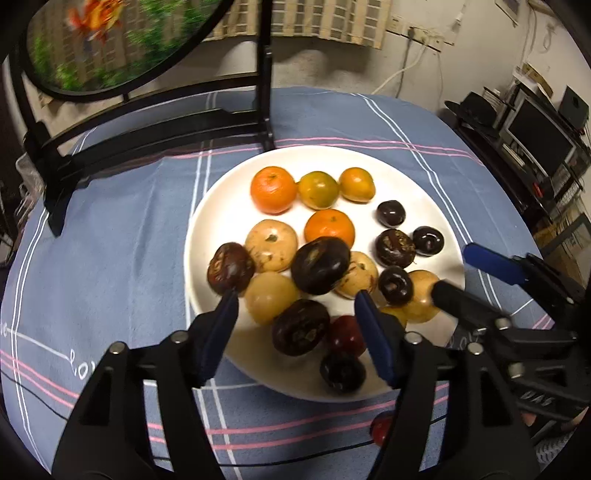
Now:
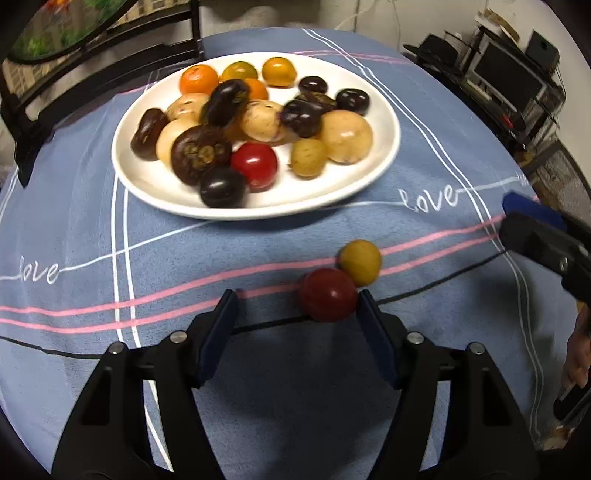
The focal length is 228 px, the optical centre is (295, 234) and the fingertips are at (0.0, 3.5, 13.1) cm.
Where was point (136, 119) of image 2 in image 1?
[204, 232]
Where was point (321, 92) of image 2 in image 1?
[400, 225]
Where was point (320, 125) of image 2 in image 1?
[411, 298]
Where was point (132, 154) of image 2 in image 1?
[209, 291]
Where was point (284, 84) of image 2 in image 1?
[361, 200]
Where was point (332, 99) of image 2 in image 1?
[411, 240]
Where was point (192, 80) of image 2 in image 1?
[268, 191]
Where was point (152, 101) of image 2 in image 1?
[219, 205]
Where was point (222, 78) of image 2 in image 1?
[301, 189]
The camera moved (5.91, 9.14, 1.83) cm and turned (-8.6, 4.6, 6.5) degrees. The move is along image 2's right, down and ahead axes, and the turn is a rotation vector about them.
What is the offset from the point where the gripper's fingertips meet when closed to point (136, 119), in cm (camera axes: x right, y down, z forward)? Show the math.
Same point in image 1: (204, 232)
Lens distortion: too large to triangulate
Depth by eye: about 15.7 cm
Right of the camera: about -15.3 cm
Down from the camera: about -11.0 cm
Offset = (right, down, depth) - fingertips = (-15.3, -11.0, 15.7) - (0.0, 3.5, 13.1) = (-15.3, -14.5, 2.6) cm
If I closed now, would that point be between the fingertips? no
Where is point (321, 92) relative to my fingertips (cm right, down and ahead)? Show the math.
Same point in image 1: (400, 225)
Lens distortion: too large to triangulate
Depth by eye: about 20.1 cm
Right of the camera: about 2.7 cm
Down from the camera: about -14.7 cm
Offset = (right, down, depth) - fingertips = (2.7, -14.7, 20.1) - (0.0, 3.5, 13.1) = (2.7, -18.2, 7.0) cm
If I closed now, would that point be between the fingertips? no
